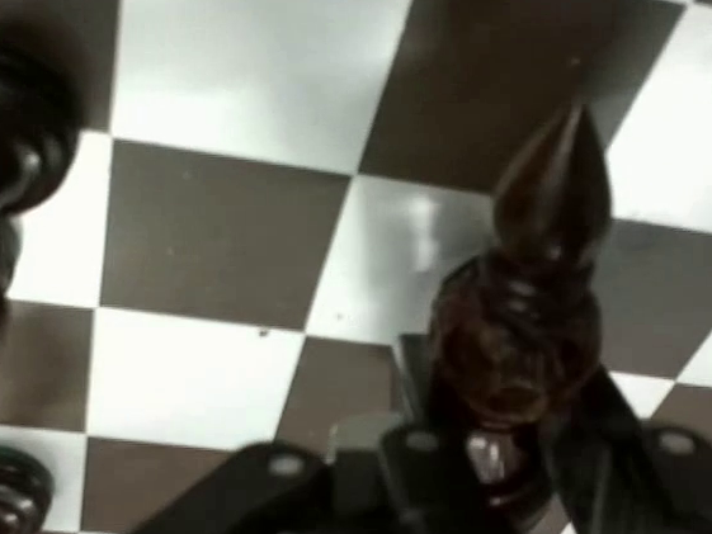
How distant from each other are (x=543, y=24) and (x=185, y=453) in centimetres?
12.0

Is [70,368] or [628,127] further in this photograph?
[70,368]

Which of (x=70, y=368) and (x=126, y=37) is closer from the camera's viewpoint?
(x=126, y=37)

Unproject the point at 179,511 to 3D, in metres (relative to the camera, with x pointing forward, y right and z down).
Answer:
(0.108, -0.021, 0.029)

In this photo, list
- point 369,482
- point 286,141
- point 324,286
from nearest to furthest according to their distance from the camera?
1. point 369,482
2. point 286,141
3. point 324,286

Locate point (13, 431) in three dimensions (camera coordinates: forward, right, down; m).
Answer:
(0.195, -0.073, 0.035)

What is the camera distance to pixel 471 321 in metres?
0.14

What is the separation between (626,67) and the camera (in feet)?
0.47

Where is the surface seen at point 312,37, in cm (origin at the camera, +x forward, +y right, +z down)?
(13.6, -0.6, -3.3)

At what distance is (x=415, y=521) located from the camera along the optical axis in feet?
0.33

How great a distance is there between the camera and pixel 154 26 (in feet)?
0.44

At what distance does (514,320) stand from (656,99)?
4.2 cm

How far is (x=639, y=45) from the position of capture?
14.1cm

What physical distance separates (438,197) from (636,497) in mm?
59

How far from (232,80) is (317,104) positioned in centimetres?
1.4

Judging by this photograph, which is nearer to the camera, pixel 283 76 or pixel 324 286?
pixel 283 76

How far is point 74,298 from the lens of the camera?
0.17 meters

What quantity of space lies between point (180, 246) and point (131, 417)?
0.165 feet

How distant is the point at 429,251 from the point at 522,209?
38mm

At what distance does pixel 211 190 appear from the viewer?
15.4cm

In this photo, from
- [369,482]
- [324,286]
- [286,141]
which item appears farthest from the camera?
[324,286]

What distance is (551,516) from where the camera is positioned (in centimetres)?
23.0

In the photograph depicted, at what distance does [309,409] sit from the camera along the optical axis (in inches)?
7.70
